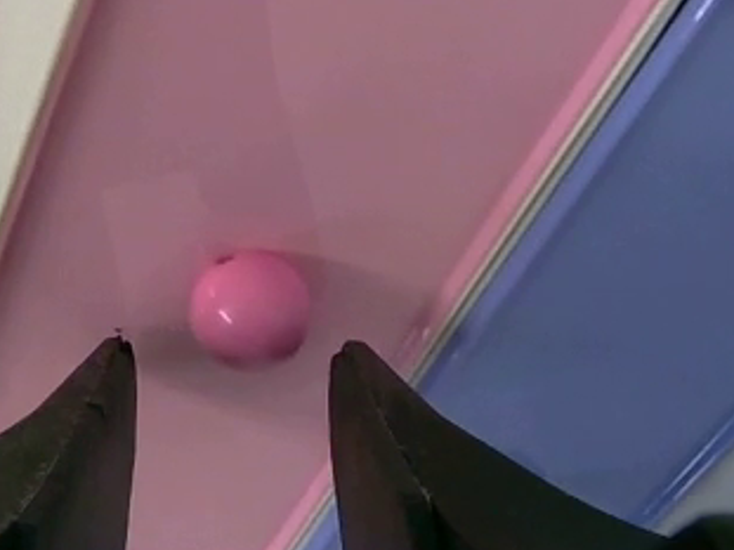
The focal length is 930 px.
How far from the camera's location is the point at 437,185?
0.15 meters

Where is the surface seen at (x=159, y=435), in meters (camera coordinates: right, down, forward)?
(-0.037, 0.029, 0.164)

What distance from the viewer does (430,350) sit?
6.55 inches

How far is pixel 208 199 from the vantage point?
0.14 metres

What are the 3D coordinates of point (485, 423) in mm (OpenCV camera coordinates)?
(22, 28, 183)

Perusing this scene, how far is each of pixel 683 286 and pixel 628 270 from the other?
0.53 inches

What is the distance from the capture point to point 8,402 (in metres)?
0.15

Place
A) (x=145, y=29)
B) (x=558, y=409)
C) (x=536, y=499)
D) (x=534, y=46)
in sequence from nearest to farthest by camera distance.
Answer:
(x=536, y=499)
(x=145, y=29)
(x=534, y=46)
(x=558, y=409)

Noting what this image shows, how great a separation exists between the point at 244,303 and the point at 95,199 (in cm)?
2.7

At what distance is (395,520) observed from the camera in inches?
3.53

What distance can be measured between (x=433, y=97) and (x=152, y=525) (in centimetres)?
10.0

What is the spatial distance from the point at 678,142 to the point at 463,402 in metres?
0.06

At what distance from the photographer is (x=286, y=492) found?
0.605 feet

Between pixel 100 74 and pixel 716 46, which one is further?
pixel 716 46

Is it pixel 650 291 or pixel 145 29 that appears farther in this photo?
pixel 650 291

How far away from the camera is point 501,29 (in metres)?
0.13

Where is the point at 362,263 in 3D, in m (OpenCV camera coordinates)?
(-0.001, -0.002, 0.152)

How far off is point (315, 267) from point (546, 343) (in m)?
0.05

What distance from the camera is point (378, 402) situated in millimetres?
114

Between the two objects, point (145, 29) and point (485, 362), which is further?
point (485, 362)

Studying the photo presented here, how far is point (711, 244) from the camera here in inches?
6.66

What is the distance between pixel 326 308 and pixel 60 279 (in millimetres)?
44

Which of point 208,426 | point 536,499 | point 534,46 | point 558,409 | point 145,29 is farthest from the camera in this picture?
point 558,409
